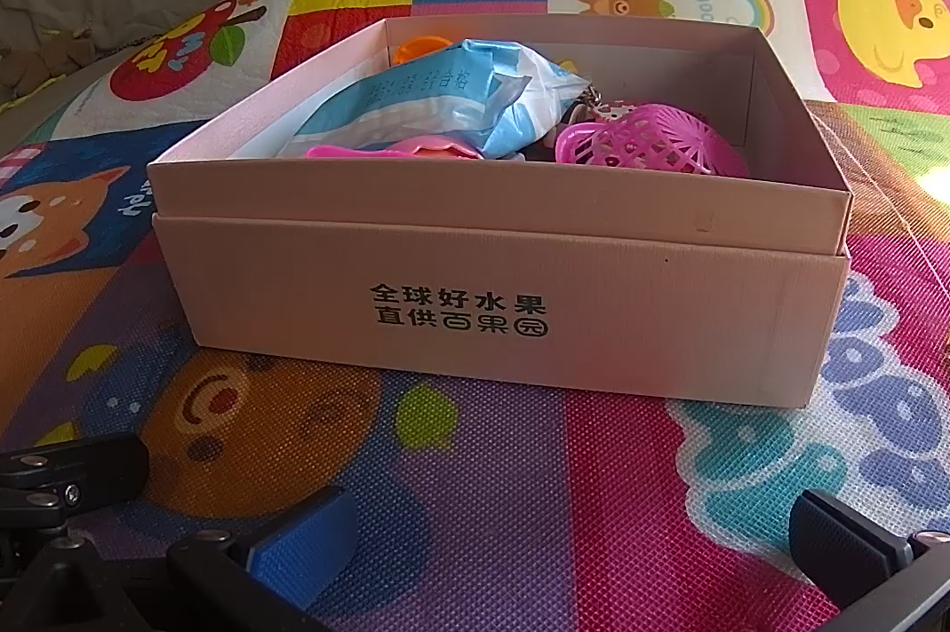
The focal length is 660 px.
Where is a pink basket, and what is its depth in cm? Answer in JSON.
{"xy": [650, 136], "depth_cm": 21.1}
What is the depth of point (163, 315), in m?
0.220
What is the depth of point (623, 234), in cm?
15.7
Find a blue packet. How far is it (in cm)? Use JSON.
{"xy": [491, 95], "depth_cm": 21.0}
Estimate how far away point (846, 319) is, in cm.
21.8
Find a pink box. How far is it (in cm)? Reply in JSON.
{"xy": [511, 272], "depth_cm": 16.6}
